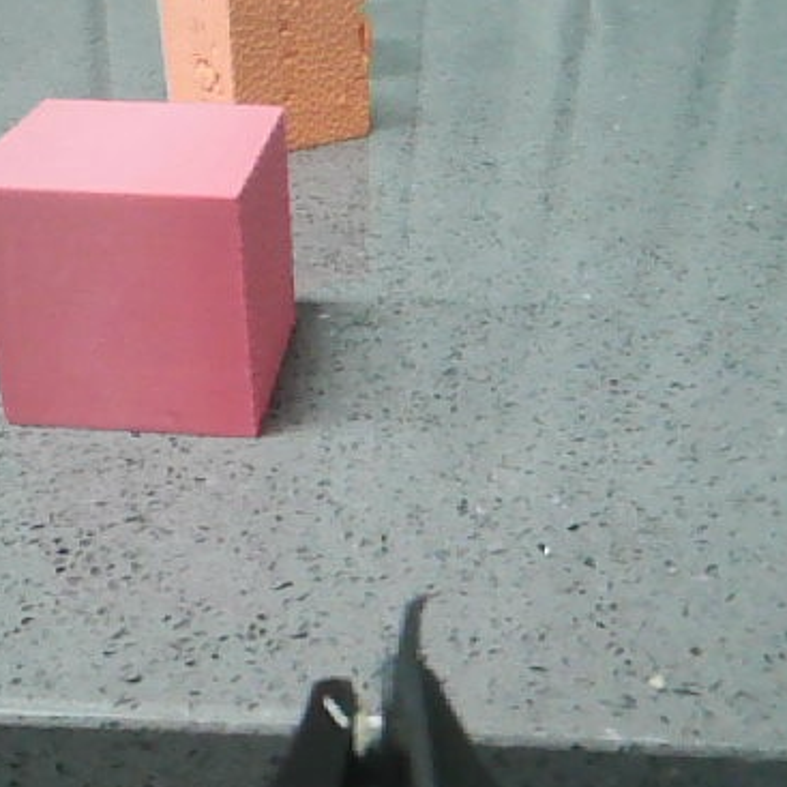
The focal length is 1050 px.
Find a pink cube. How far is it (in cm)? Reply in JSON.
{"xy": [134, 264], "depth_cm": 22.8}
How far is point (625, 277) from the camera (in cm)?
32.0
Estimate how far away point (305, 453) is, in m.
0.246
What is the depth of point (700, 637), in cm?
19.6
